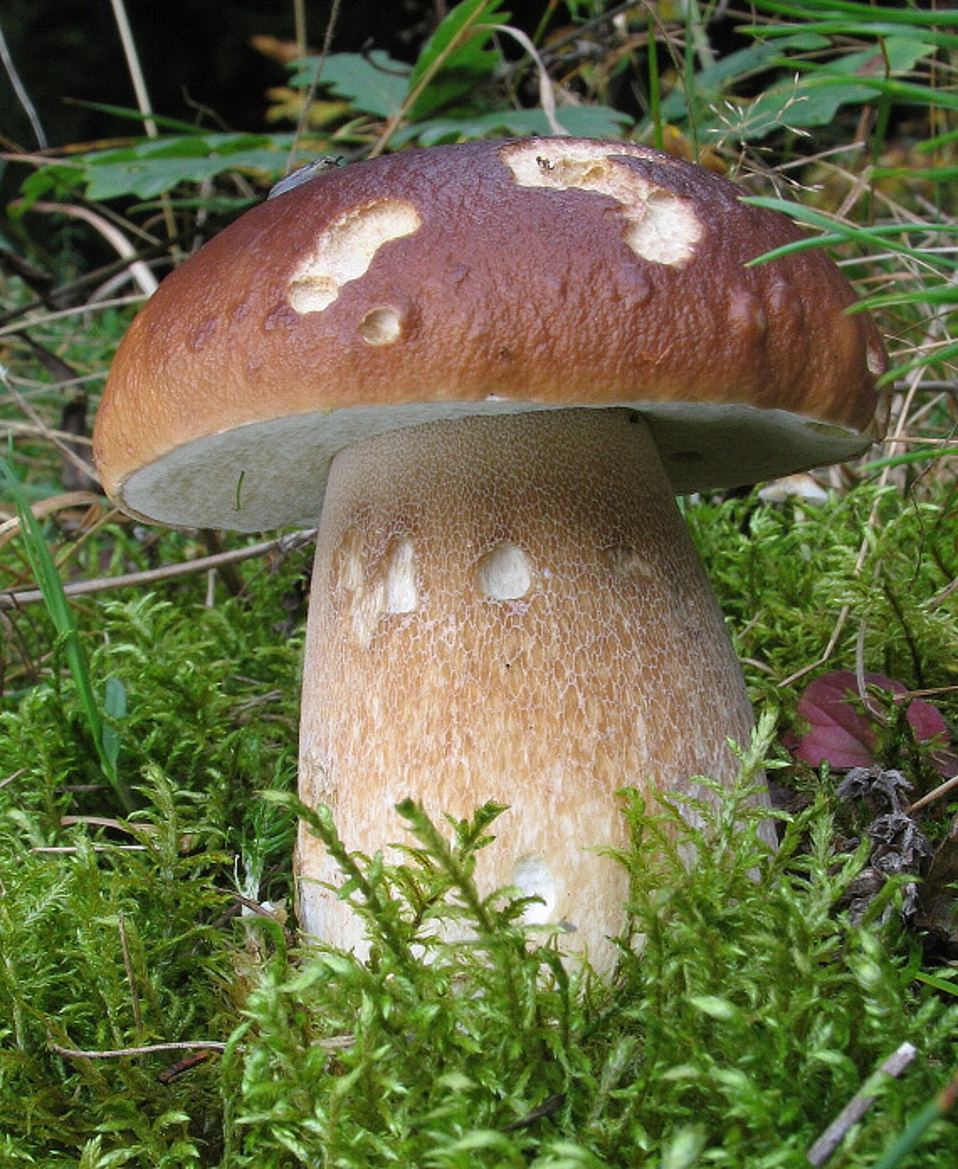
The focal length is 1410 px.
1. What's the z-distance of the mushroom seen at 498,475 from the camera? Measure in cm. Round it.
25 centimeters
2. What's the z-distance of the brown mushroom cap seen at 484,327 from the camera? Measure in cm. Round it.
21 centimeters
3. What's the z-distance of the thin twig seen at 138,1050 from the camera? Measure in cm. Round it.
22 centimeters
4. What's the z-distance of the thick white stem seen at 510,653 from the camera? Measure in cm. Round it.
24 centimeters
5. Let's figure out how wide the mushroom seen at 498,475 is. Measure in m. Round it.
0.13 meters
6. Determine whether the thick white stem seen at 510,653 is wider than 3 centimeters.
Yep
